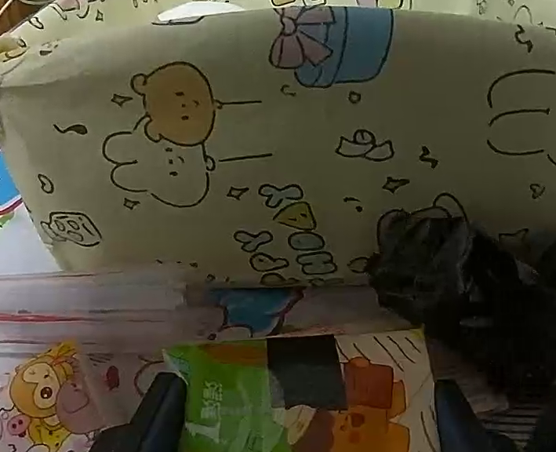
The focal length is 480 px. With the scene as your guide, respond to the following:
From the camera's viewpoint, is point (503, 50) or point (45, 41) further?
point (45, 41)

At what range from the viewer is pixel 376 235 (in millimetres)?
147

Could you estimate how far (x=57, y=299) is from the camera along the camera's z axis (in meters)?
0.138

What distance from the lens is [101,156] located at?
0.125 m

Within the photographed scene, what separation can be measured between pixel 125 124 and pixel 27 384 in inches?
3.03

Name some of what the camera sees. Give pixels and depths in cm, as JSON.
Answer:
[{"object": "green cartoon-printed tissue pack", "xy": [299, 442], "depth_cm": 9.9}, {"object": "pale green fabric storage box", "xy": [314, 120], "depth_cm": 12.0}, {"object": "yellow cartoon pack", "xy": [16, 418], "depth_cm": 11.1}]

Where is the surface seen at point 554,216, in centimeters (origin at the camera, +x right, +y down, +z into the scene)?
(8.8, -0.4, 13.8)

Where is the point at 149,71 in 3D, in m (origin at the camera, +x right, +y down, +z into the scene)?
(-0.031, -0.037, 0.109)

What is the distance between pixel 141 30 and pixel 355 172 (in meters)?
0.068

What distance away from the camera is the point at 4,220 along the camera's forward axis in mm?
219

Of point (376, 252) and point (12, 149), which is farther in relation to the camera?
point (376, 252)

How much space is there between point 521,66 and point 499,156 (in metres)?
0.028

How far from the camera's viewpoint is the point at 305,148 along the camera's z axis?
0.126 meters

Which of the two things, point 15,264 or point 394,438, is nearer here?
point 394,438

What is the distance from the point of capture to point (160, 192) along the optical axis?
5.28 inches

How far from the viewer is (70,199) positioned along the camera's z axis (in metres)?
0.135

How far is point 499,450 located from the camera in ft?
0.250

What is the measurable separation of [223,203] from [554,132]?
9.6 cm
